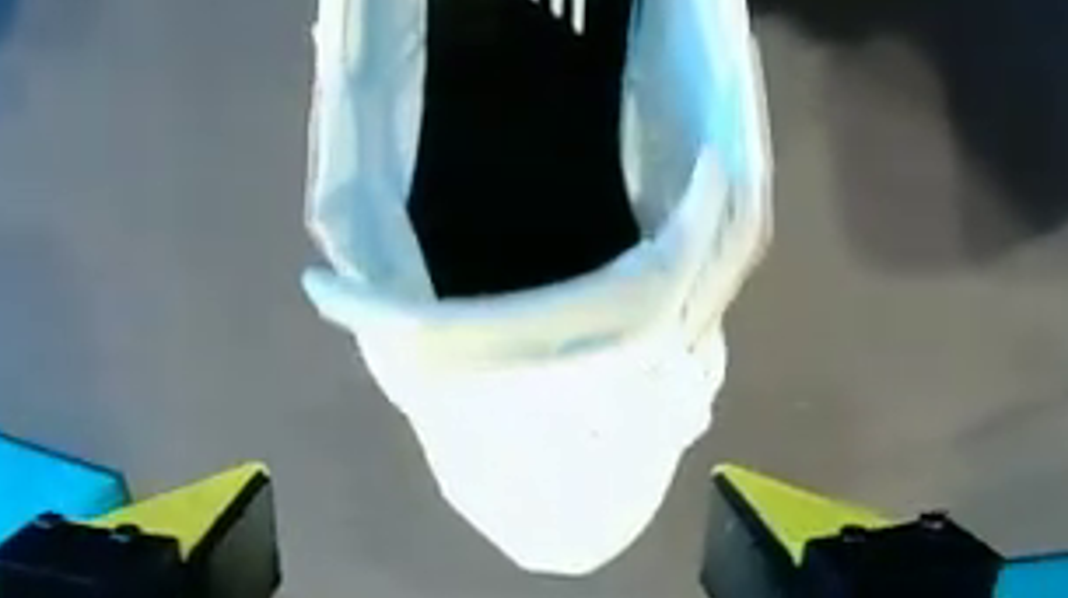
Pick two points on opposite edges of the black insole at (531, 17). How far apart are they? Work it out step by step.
Real size ~ 5.5 cm
Edge pixels: (427, 12), (630, 22)
Size in pixels = sqrt((630 - 427)**2 + (22 - 12)**2) = 203 px
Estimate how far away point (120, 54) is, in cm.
25.9
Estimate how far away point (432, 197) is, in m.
0.225
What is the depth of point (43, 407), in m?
0.340
